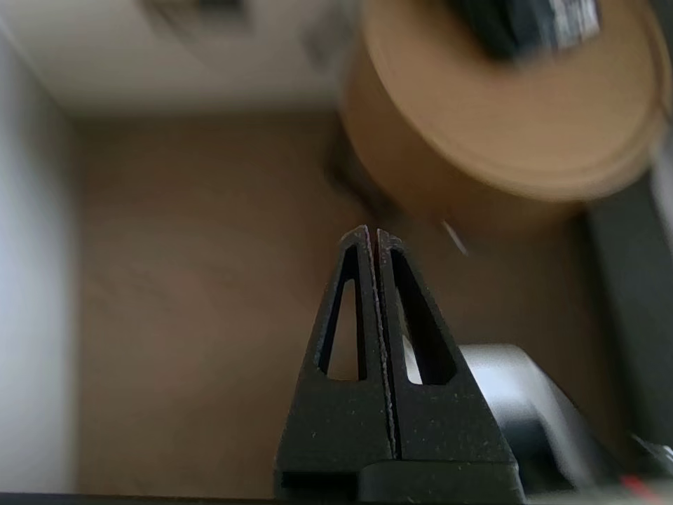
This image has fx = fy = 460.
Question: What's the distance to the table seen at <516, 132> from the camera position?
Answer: ~53.2 cm

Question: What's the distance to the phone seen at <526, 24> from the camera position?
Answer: ~50.9 cm

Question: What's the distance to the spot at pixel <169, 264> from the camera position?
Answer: ~107.0 cm

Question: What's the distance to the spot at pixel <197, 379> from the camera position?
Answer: ~100.9 cm

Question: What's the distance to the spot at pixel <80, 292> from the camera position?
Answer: ~102.9 cm

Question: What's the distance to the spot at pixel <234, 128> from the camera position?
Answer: ~118.6 cm

